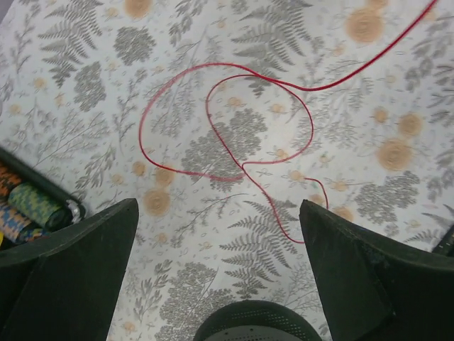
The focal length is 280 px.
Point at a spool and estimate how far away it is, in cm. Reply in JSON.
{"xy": [27, 199], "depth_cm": 38.0}
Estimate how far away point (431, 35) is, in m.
0.348
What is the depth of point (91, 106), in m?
0.413
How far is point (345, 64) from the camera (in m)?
0.363
